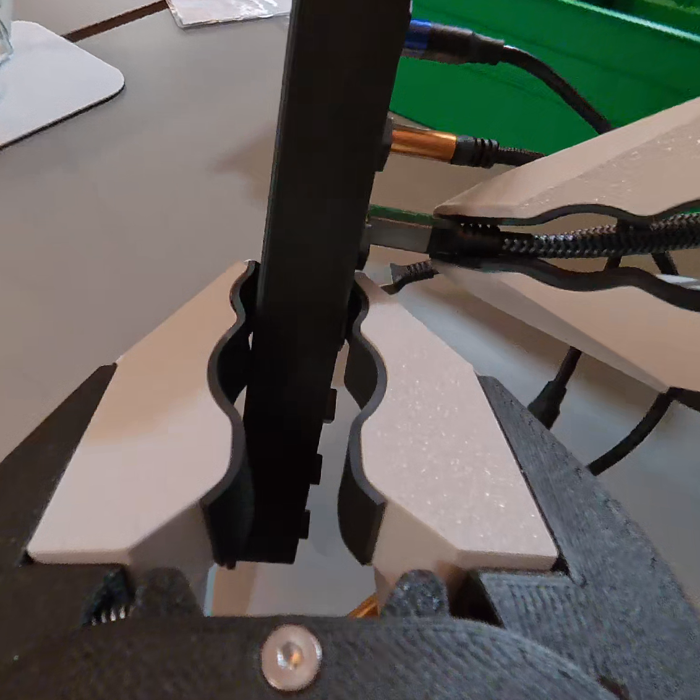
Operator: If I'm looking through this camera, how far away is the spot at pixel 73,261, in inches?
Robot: The camera is 10.1 inches from the spot at pixel 73,261.
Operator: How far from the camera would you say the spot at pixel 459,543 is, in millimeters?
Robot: 68 millimeters.
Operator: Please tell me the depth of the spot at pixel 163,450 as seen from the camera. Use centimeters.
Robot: I'd say 7.6 centimeters.
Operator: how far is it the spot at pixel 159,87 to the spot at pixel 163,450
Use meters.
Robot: Roughly 0.378 meters.
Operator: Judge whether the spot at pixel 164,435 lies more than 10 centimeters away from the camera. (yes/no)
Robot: no
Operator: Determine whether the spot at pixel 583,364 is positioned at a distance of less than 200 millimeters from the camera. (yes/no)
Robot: no
